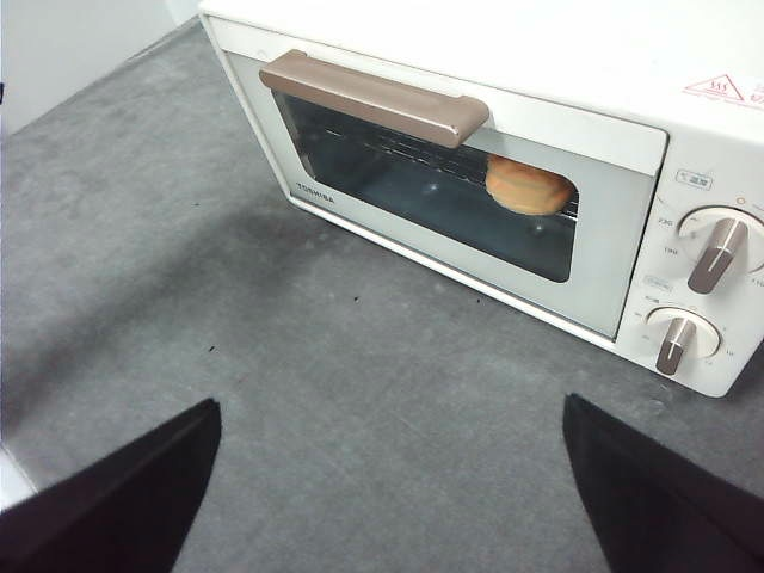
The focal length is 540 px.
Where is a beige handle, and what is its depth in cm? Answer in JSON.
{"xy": [444, 119], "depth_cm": 25.2}
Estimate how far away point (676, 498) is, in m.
0.08
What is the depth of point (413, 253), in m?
0.44
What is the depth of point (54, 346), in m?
0.47
